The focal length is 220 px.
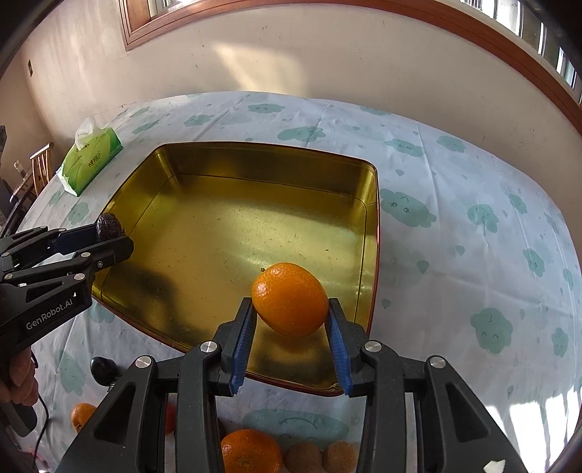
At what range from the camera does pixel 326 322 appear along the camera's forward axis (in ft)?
0.352

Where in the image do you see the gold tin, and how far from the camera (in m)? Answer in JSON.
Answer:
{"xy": [226, 233], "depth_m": 0.198}

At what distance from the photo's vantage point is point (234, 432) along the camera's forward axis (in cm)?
9.6

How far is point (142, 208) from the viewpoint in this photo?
0.213 metres

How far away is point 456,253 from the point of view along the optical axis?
0.177m

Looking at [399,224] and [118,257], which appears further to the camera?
[399,224]

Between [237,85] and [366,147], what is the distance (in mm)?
460

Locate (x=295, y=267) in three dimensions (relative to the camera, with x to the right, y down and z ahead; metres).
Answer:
(0.003, 0.010, 0.112)

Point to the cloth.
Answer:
(556, 404)

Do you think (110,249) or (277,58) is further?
(277,58)

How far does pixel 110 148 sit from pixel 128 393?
1.435ft

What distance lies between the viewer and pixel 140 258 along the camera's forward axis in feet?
0.609

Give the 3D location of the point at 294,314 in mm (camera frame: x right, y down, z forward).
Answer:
(2, 30, 99)

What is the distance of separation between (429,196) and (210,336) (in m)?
0.263

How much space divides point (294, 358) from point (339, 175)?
0.158 meters

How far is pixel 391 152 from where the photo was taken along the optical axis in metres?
0.266

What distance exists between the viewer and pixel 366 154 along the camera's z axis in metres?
0.260

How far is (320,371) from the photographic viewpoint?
0.443ft
